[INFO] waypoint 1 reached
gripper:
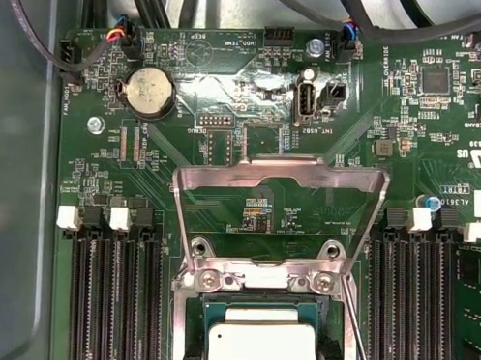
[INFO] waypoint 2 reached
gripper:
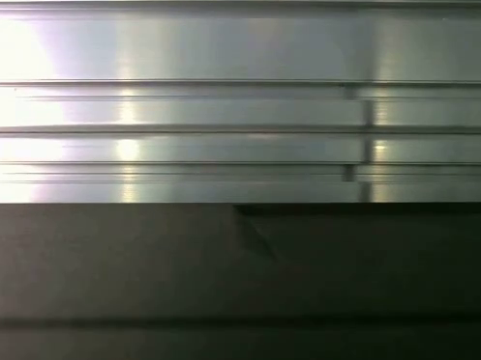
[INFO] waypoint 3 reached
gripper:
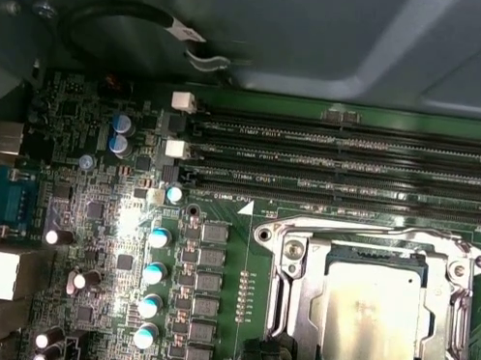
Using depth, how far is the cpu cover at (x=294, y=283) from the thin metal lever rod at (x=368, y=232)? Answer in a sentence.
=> They're about 3.8 cm apart.
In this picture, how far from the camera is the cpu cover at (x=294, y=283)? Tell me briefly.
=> Estimated at 15.8 cm.
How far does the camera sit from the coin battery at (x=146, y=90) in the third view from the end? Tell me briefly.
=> Close to 16.1 cm.
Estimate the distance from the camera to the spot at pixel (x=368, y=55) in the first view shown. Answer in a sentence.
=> The camera is 16.9 cm from the spot at pixel (x=368, y=55) in the first view shown.
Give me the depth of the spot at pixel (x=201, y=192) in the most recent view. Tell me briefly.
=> Around 16.8 cm.
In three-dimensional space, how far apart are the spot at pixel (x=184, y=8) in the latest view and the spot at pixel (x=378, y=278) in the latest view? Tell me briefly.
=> Looks like 12.6 cm.
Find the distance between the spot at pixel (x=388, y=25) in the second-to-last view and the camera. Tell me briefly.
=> 19.6 cm from the camera.
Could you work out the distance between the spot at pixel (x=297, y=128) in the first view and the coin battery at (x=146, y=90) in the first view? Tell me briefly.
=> Estimated: 6.6 cm.
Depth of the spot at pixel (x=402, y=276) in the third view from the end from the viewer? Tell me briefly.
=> Roughly 15.7 cm.
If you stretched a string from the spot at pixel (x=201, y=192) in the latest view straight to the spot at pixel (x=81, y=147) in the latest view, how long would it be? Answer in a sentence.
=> I get 5.8 cm.
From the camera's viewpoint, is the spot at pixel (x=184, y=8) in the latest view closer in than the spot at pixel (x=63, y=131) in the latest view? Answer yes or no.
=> Yes
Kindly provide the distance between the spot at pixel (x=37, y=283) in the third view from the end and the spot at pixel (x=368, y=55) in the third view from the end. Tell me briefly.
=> Somewhere around 16.9 cm.
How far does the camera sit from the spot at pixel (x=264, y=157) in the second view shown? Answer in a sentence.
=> It's roughly 21.4 cm from the lens.
